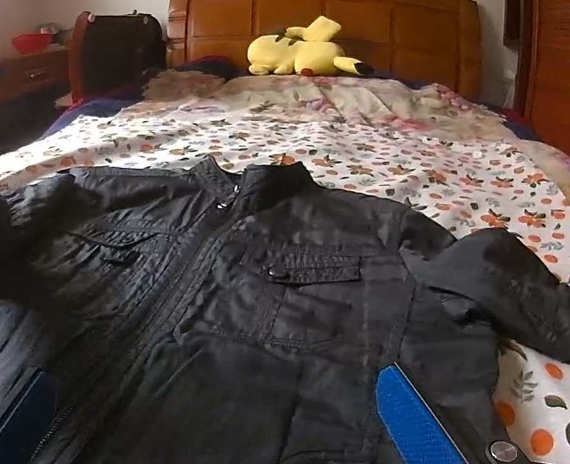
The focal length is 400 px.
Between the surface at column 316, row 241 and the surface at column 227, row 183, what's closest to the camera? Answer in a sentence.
Of the surface at column 316, row 241 and the surface at column 227, row 183, nearest the camera position is the surface at column 316, row 241.
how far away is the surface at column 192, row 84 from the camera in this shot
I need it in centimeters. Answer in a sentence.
From where the picture was taken, the surface at column 192, row 84 is about 146.8 cm away.
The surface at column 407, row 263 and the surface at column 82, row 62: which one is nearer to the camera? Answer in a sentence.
Of the surface at column 82, row 62 and the surface at column 407, row 263, the one nearer the lens is the surface at column 407, row 263.
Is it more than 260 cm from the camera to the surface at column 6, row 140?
No.
